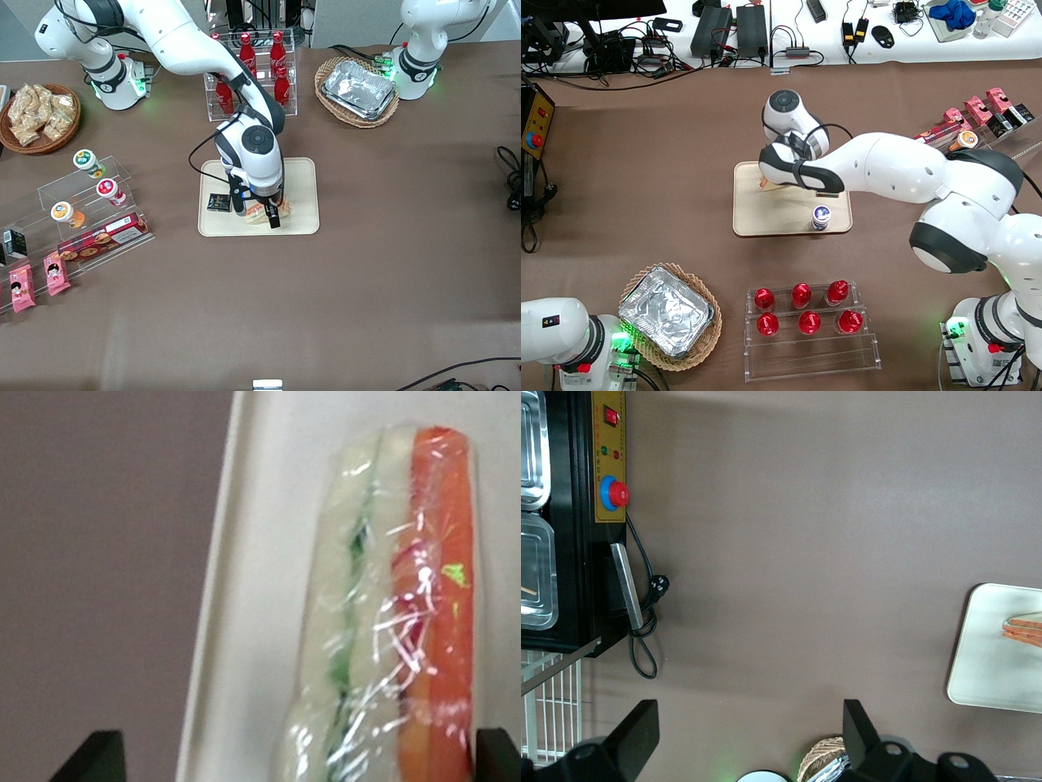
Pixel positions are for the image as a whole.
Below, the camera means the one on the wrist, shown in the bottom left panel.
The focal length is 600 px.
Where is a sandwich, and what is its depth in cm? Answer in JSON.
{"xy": [389, 669], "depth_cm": 15.2}
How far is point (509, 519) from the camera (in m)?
0.205
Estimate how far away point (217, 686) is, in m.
0.230
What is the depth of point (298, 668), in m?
0.163
